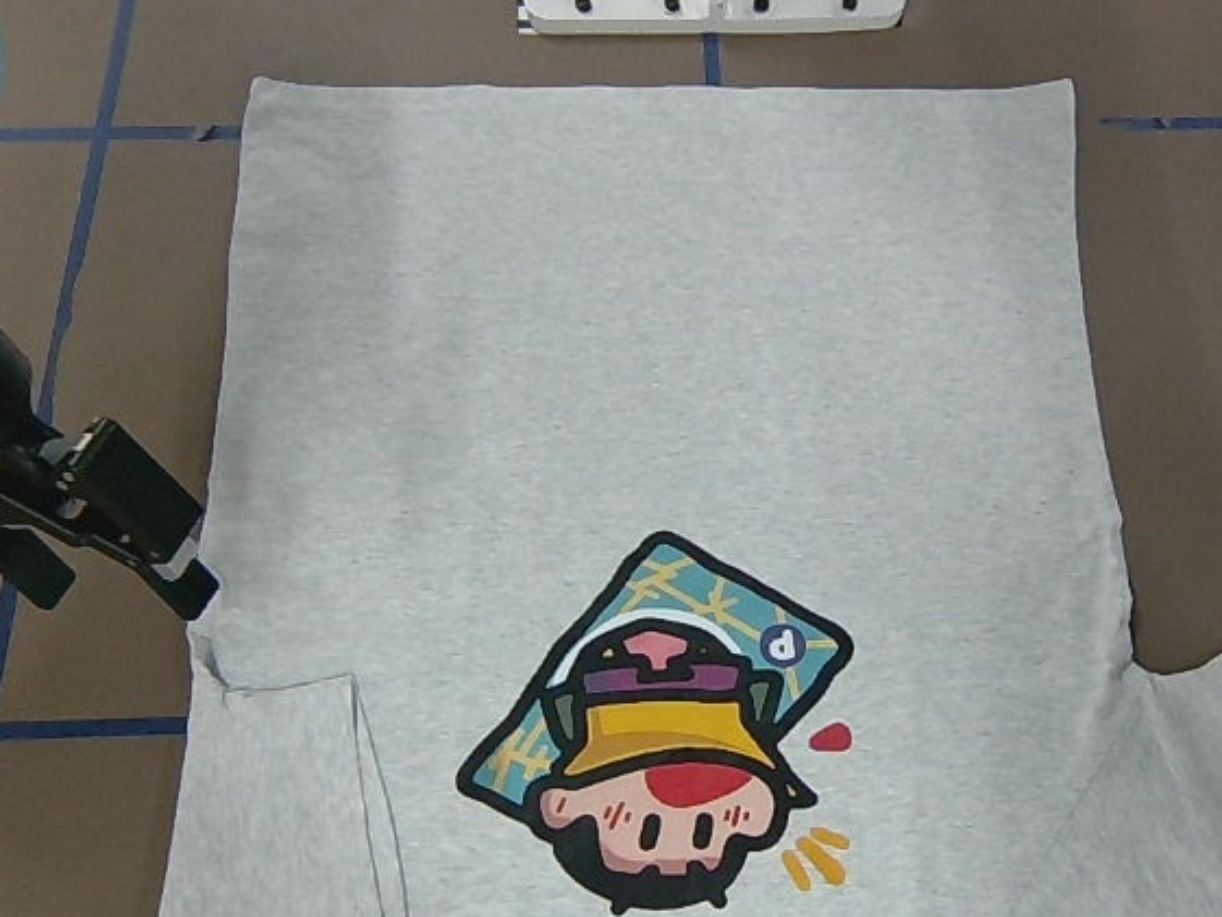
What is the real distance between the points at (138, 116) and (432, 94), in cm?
18.8
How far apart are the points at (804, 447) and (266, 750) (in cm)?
34.4
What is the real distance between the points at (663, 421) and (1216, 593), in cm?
34.2
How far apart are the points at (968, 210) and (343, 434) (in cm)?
41.6
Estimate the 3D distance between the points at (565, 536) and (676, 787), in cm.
16.1
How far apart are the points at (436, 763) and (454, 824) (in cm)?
3.7
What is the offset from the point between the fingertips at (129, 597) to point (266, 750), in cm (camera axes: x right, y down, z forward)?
1.6, 8.9, 12.4
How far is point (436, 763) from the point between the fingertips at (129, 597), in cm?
19.4
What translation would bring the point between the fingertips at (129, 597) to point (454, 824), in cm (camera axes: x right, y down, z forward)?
11.9, 12.6, 11.3
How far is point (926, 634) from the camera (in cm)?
84.6
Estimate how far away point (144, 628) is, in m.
0.84
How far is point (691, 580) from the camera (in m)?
0.86
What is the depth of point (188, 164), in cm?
96.8
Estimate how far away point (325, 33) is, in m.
1.02
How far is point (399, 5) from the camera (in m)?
1.02
